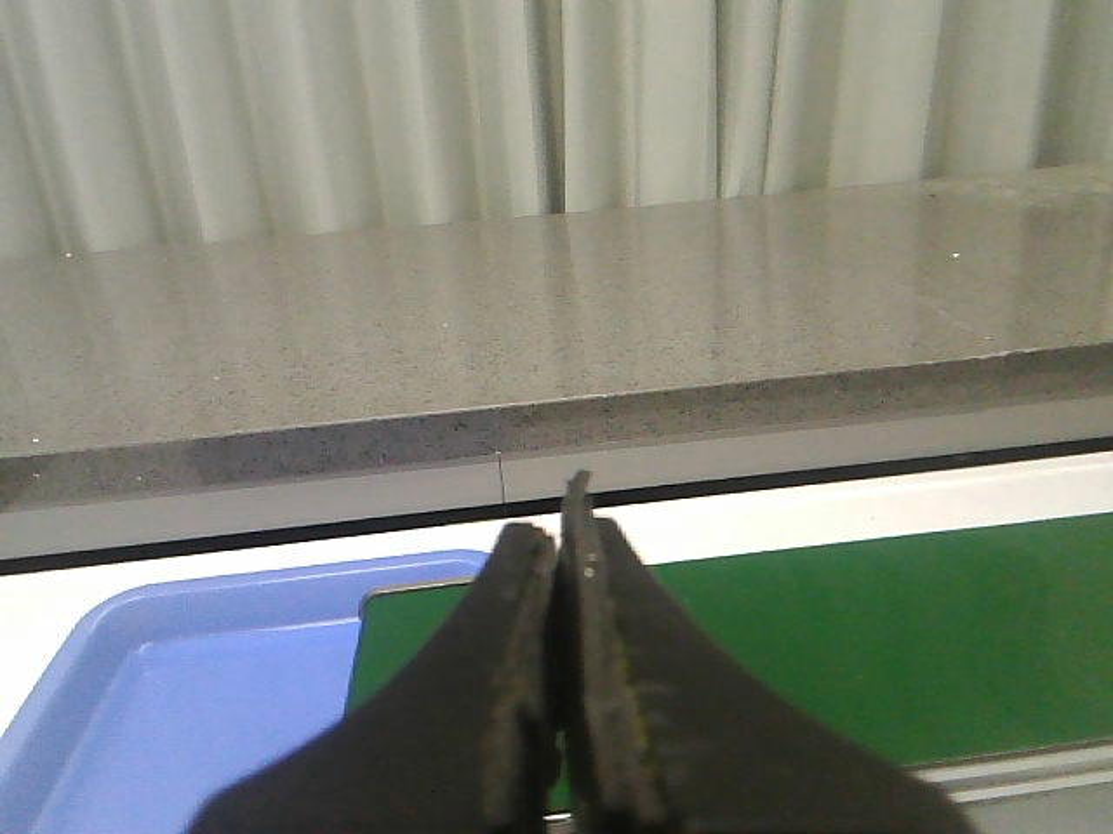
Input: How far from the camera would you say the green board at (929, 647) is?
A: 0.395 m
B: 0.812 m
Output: A
